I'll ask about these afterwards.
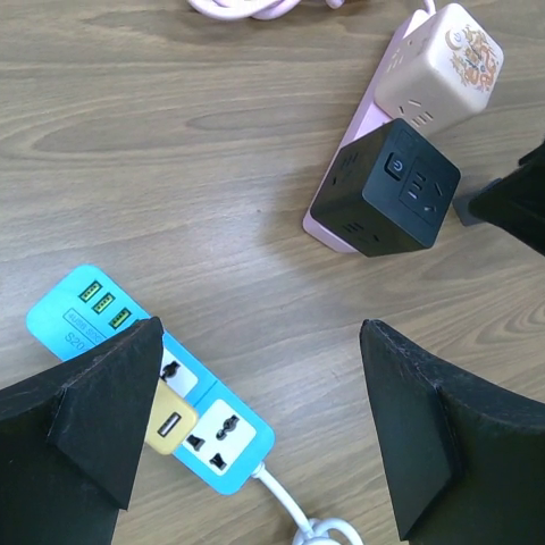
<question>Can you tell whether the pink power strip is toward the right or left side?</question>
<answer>right</answer>
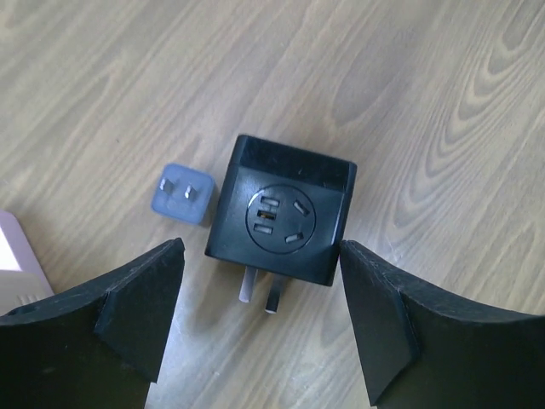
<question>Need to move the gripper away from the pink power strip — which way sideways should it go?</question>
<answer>right</answer>
